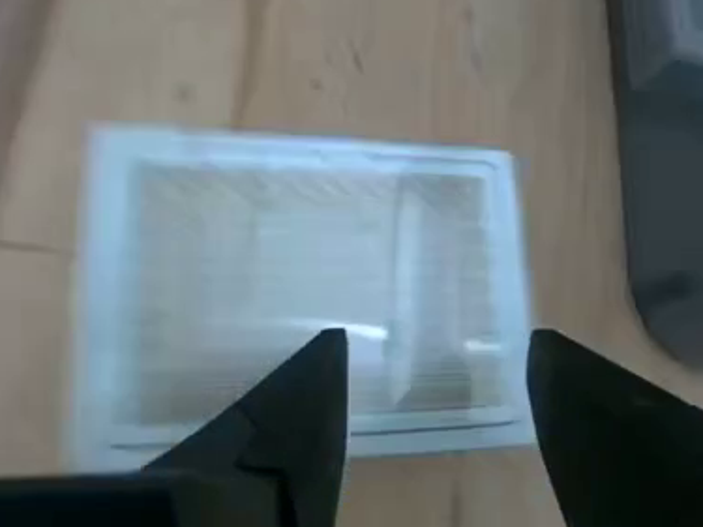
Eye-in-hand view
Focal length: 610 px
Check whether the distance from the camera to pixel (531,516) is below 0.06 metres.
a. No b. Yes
a
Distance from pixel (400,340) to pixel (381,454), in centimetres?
2.6 centimetres
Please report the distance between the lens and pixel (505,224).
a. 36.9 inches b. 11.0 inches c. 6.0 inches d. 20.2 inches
c
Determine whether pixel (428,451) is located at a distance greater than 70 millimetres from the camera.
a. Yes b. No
a
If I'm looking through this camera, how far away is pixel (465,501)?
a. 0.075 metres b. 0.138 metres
b
